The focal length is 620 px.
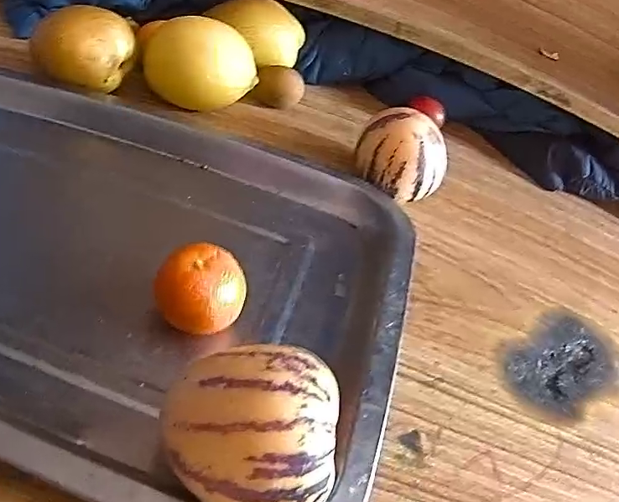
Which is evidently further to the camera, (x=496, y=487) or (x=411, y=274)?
(x=411, y=274)

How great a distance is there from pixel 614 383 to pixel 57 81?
330 millimetres

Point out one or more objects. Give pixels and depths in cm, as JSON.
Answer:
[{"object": "striped pepino melon", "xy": [251, 434], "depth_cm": 15.3}, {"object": "mandarin", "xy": [200, 288], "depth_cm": 21.7}]

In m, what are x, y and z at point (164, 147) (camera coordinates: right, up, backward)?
(-0.072, 0.054, -0.311)

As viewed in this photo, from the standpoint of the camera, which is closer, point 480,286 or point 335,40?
point 480,286

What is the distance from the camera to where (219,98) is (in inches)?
13.24

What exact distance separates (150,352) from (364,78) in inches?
10.61

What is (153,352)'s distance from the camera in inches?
8.65

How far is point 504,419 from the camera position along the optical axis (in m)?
0.245

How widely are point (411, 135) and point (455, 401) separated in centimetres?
13.6

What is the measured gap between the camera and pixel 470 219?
13.72 inches

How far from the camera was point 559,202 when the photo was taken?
1.321 feet

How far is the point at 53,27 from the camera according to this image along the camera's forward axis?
0.316m

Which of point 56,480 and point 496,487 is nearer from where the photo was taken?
point 56,480

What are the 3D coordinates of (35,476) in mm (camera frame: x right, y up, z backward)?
(-78, -64, -159)

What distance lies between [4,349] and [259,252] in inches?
4.64

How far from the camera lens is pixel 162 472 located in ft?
0.602

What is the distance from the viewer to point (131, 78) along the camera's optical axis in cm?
36.0
